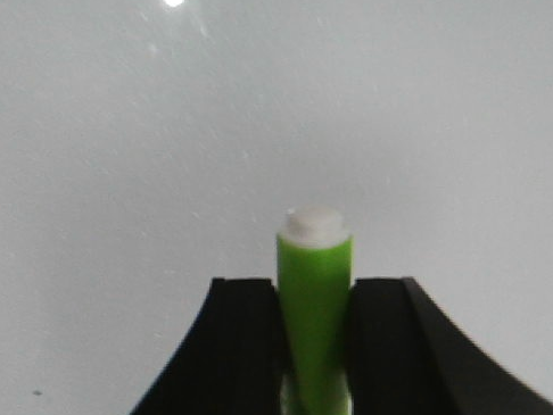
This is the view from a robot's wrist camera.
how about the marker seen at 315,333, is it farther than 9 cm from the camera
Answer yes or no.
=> yes
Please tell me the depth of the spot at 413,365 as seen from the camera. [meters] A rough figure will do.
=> 0.09
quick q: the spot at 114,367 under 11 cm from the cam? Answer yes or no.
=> no
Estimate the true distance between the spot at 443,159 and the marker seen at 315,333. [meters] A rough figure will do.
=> 0.16
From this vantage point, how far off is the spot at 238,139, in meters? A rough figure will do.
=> 0.26
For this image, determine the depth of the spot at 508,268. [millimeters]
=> 245
